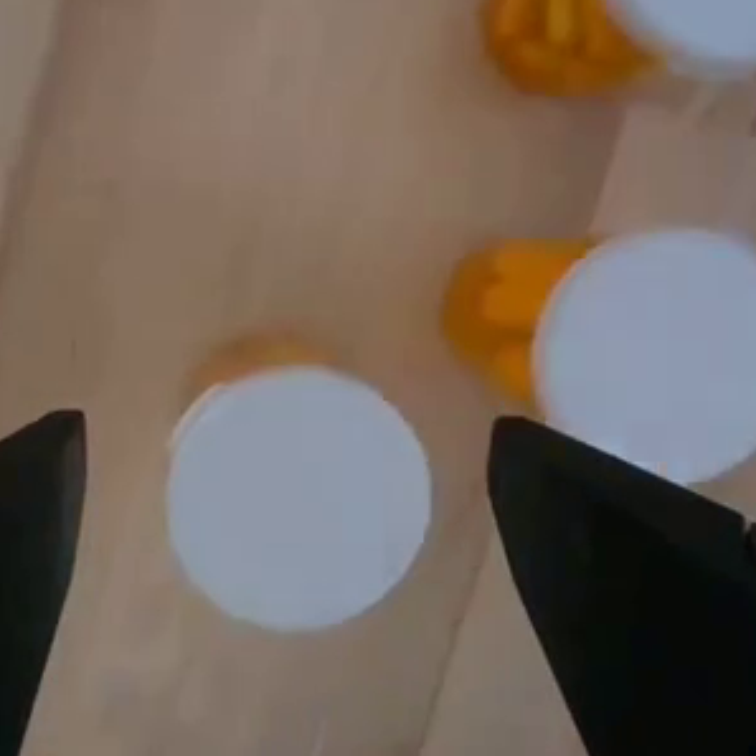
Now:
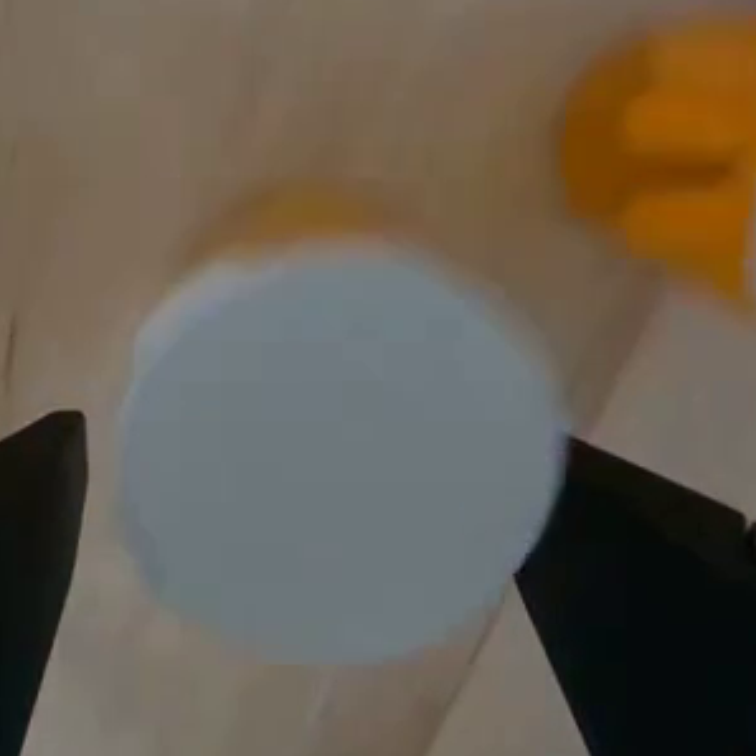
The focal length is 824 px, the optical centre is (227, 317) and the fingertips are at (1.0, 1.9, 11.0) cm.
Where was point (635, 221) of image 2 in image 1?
[498, 366]
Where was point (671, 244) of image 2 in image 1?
[515, 383]
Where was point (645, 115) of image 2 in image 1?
[494, 297]
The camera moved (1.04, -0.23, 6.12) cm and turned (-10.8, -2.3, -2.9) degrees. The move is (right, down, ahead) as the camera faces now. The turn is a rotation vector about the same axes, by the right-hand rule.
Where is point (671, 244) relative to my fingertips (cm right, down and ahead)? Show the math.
In image 1: (515, 383)
Lens distortion: small
Without the rotation = (515, 383) rotated by (10.8, 2.3, 2.9) degrees = (553, 243)
Disparity in x = 553 - 671 = -118 px
Pixels from centre = 553 - 227 = 326 px
Depth = (focal length * move right - pixels from centre * move ahead) / disparity = (824 * 1.04 - 326 * 6.12) / (-118) = (856.96 - 1995.12) / (-118) = -1138.16 / (-118) = 9.6 cm
Right of the camera = (x - centre x) * depth / focal length = (671 - 227) * 9.6 / 824 = 5.2 cm
Down from the camera = (y - centre y) * depth / focal length = (244 - 317) * 9.6 / 824 = -0.9 cm
From the fingertips = (right, down, depth) - fingertips = (5.2, -0.9, 9.6) - (1.0, 1.9, 11.0) = (4.2, -2.8, -1.4) cm
Between the fingers? no
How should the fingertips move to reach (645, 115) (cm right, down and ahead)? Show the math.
In image 1: (494, 297)
Lens distortion: small
Without the rotation = (494, 297) rotated by (10.8, 2.3, 2.9) degrees = (542, 153)
Disparity in x = 542 - 645 = -103 px
Pixels from centre = 542 - 227 = 315 px
Depth = (focal length * move right - pixels from centre * move ahead) / disparity = (824 * 1.04 - 315 * 6.12) / (-103) = (856.96 - 1927.8) / (-103) = -1070.84 / (-103) = 10.4 cm
Right of the camera = (x - centre x) * depth / focal length = (645 - 227) * 10.4 / 824 = 5.3 cm
Down from the camera = (y - centre y) * depth / focal length = (115 - 317) * 10.4 / 824 = -2.5 cm
From the fingertips = (right, down, depth) - fingertips = (5.3, -2.5, 10.4) - (1.0, 1.9, 11.0) = (4.3, -4.4, -0.6) cm
Between the fingers? no
